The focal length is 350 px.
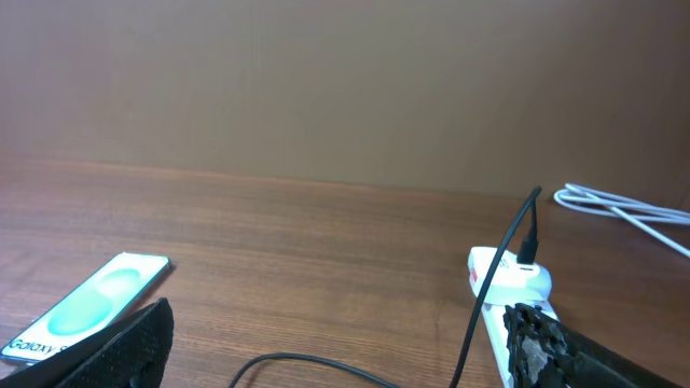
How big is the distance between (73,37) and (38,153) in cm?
26.4

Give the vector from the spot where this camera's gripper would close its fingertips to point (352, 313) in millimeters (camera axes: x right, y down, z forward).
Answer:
(10, 86, 256)

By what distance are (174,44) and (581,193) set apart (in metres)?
0.723

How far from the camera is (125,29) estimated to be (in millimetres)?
570

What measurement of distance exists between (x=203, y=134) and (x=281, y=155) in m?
0.148

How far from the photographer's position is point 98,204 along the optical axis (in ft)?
1.743

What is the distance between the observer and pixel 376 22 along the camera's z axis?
1.707 feet

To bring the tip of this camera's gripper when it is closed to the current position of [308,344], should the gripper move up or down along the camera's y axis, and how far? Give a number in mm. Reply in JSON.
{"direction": "down", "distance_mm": 101}

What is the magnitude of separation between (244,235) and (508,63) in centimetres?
46.1

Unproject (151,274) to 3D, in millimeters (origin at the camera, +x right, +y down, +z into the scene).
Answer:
(-206, 88, 376)

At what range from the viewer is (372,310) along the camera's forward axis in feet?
1.164

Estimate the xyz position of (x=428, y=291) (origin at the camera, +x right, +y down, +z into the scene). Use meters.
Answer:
(0.096, 0.109, 0.384)

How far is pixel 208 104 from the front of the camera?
608 mm

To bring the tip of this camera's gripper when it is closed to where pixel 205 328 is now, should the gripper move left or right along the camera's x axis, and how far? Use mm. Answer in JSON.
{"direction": "left", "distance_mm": 127}

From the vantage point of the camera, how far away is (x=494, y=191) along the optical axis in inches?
24.23

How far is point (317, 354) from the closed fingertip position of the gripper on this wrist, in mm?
236

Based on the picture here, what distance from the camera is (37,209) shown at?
51.0 cm

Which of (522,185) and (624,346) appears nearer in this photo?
(624,346)

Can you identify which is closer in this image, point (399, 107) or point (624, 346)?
point (624, 346)

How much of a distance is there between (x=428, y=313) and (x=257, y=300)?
0.177 metres

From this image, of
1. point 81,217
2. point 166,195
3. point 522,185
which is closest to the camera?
point 81,217

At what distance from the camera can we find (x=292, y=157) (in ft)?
2.076

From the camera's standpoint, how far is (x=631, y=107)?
529mm

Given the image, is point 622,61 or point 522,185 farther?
point 522,185

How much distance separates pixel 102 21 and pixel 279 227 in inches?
18.01

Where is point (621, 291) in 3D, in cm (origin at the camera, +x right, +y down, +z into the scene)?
(32.3, 11.4, 40.0)

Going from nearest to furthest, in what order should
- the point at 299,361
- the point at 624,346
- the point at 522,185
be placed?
the point at 299,361
the point at 624,346
the point at 522,185
